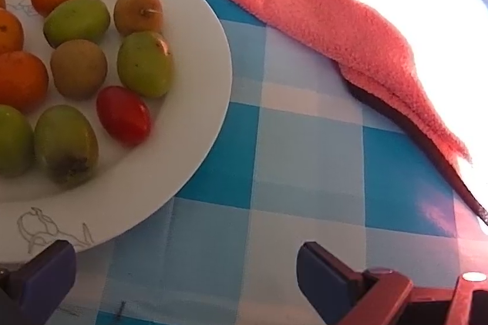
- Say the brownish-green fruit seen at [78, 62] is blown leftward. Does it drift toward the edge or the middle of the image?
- the edge
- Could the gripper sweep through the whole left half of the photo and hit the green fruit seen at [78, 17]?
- yes
